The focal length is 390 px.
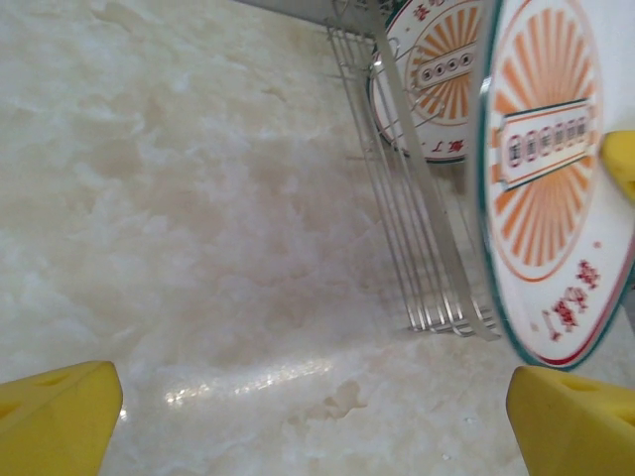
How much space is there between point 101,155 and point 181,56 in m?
0.132

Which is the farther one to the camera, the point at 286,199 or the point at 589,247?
the point at 286,199

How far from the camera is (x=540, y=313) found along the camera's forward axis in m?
0.171

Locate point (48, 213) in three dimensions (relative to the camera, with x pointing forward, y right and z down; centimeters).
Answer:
(27.2, -18.5, -1.9)

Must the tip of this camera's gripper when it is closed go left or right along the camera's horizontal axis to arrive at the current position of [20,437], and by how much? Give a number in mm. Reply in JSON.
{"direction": "left", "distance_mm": 49}

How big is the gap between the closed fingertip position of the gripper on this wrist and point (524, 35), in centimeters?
15.0

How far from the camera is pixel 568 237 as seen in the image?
19.3cm

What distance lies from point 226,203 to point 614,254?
278 mm

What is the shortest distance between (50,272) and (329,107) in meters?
0.321

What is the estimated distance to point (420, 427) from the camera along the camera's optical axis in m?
0.374

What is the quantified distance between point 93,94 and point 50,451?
0.316m

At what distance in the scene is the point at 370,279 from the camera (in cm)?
39.8

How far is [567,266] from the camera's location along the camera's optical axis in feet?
0.627

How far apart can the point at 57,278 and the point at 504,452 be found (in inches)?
18.12

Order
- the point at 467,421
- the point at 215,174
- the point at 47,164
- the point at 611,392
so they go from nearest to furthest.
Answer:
the point at 611,392, the point at 47,164, the point at 215,174, the point at 467,421

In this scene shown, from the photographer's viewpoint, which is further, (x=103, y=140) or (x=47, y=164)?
(x=103, y=140)

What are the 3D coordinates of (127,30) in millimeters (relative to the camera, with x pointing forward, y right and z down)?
(346, -164, -189)

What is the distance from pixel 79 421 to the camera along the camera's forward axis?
8.0cm

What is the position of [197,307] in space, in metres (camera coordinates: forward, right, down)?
(0.305, -0.088, 0.052)

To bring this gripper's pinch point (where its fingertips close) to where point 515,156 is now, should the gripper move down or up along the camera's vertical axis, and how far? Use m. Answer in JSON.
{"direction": "up", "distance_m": 0.068}

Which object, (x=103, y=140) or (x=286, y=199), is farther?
(x=286, y=199)

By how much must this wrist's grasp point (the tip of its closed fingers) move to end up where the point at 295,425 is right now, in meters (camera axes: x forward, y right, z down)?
(0.220, -0.014, 0.115)

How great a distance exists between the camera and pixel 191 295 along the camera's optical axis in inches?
12.03

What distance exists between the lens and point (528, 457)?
87 millimetres

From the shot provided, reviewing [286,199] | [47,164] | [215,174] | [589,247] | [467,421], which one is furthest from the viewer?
[467,421]

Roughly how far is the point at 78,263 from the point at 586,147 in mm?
320

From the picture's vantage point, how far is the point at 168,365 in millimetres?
282
